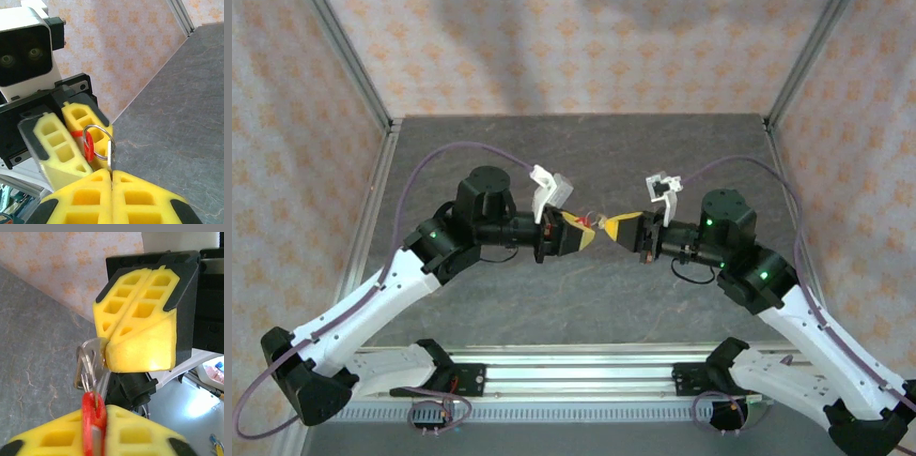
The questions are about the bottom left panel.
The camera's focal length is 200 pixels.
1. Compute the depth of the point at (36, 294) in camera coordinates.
about 0.64 meters
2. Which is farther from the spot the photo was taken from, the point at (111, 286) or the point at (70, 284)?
the point at (70, 284)
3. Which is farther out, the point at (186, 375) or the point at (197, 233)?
the point at (186, 375)
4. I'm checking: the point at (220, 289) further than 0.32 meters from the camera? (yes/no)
no
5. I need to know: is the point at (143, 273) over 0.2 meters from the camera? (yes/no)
no
